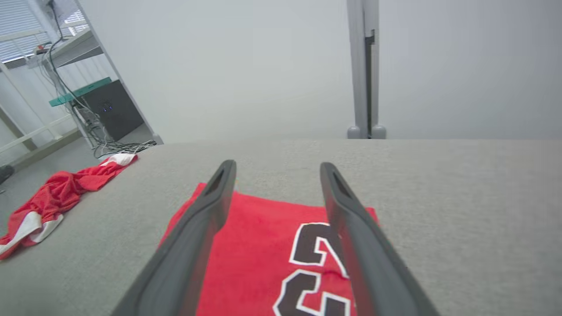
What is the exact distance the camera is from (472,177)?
0.821ft

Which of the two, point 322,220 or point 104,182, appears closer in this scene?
point 322,220

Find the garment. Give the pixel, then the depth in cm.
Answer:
(259, 249), 18.8 cm

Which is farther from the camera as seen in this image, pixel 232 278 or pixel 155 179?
pixel 155 179

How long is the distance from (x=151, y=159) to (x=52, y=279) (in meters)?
0.308

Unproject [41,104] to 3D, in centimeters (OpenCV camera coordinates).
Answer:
(-254.5, -54.3, 216.8)

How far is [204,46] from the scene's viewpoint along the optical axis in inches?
27.12

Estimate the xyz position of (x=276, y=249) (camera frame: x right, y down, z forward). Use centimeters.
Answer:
(-0.3, 8.0, 18.3)

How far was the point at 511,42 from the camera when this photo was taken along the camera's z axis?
41.0 cm

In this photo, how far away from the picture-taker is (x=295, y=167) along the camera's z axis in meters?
0.347

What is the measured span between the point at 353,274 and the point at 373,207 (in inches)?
7.63

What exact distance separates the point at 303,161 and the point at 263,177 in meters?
0.072

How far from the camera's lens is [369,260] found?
0.063 metres

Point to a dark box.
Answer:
(112, 113)

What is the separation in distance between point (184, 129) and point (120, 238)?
2.432 ft

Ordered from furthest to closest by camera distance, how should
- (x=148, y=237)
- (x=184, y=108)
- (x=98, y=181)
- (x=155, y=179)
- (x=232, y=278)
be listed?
1. (x=184, y=108)
2. (x=98, y=181)
3. (x=155, y=179)
4. (x=148, y=237)
5. (x=232, y=278)

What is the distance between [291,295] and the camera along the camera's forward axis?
0.154 m

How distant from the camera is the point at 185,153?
506 mm

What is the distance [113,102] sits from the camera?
1.824 meters
